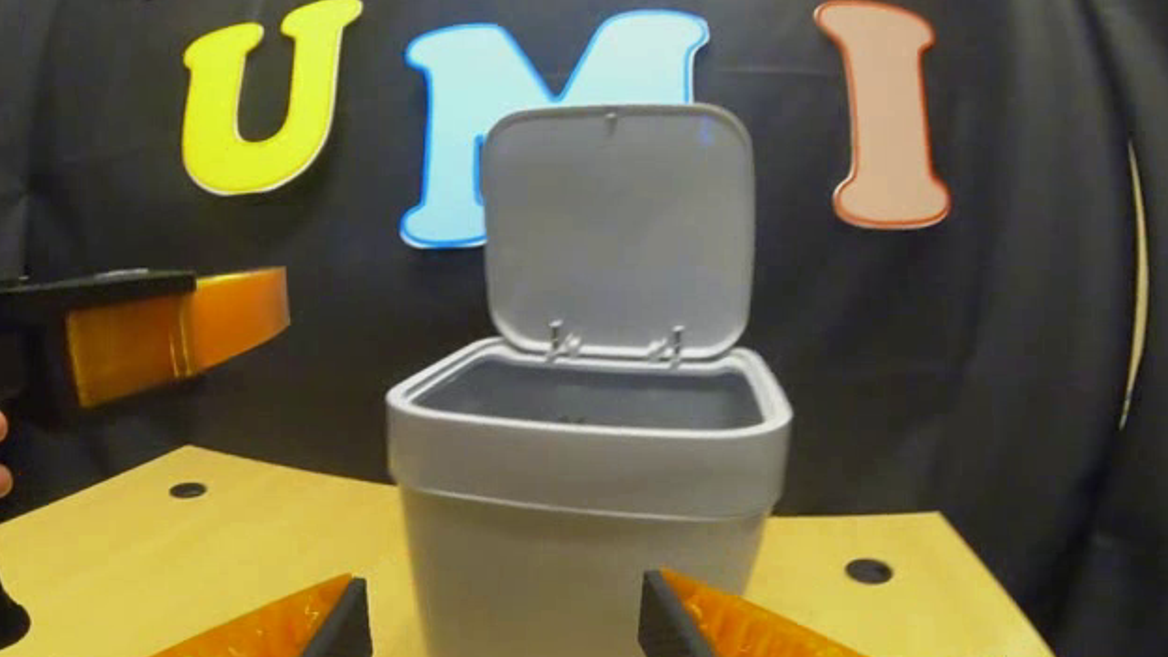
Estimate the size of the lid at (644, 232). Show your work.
Real size ≈ 18.8 cm
Opposite edges: (487, 232), (753, 232)
Size in the image = 753 - 487 = 266 px
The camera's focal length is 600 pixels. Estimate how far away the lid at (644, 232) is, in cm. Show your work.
Depth = focal length × real size / size in the image = 600 × 18.8 / 266 = 42.4 cm
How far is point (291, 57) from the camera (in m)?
0.690
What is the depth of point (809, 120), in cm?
54.1
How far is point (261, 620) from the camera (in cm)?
11.2
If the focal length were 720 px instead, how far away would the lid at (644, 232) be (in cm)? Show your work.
Depth = focal length × real size / size in the image = 720 × 18.8 / 266 = 50.9 cm
